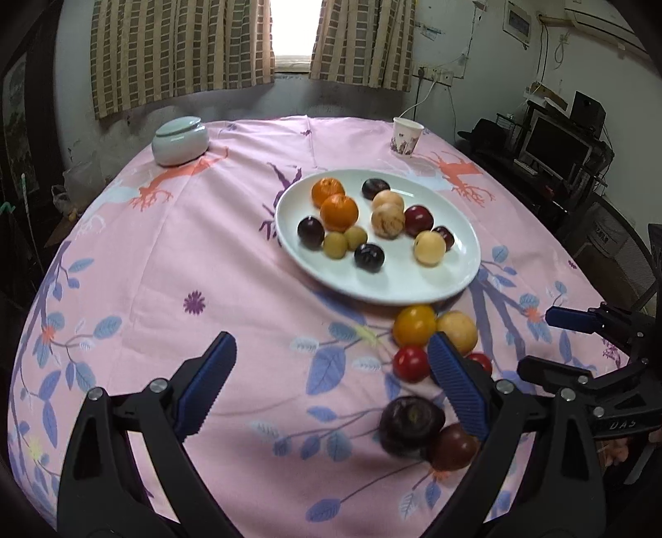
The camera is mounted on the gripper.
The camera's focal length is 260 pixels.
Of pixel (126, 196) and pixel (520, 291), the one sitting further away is pixel (126, 196).
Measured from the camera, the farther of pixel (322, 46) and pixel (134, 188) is pixel (322, 46).
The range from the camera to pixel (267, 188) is 38.2 cm.
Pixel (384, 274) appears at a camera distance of 26.9 cm.
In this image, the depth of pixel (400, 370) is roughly 17.8 cm.
